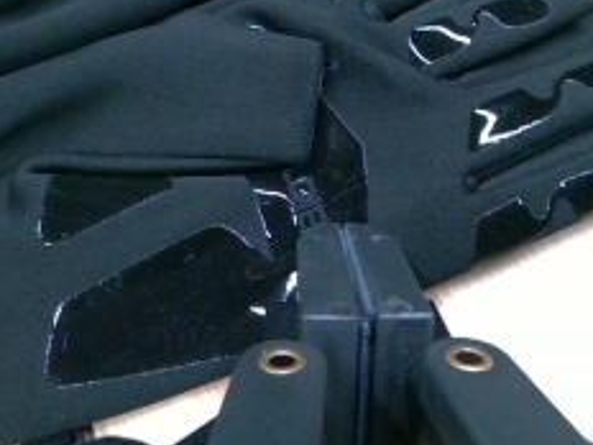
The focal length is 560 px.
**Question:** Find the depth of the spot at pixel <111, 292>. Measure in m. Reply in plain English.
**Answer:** The camera is separated from the spot at pixel <111, 292> by 0.127 m.

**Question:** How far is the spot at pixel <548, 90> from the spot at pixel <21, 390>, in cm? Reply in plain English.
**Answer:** The segment joining the spot at pixel <548, 90> and the spot at pixel <21, 390> has a length of 14.0 cm.

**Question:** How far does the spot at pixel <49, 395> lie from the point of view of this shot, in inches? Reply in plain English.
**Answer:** The spot at pixel <49, 395> is at a depth of 4.5 in.

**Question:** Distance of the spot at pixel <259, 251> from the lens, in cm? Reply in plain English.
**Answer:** The spot at pixel <259, 251> is at a depth of 13.1 cm.

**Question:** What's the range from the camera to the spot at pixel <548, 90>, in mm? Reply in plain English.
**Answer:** Looking through the camera, the spot at pixel <548, 90> is about 139 mm away.

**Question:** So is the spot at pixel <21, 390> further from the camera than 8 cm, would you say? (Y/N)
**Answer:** Y.

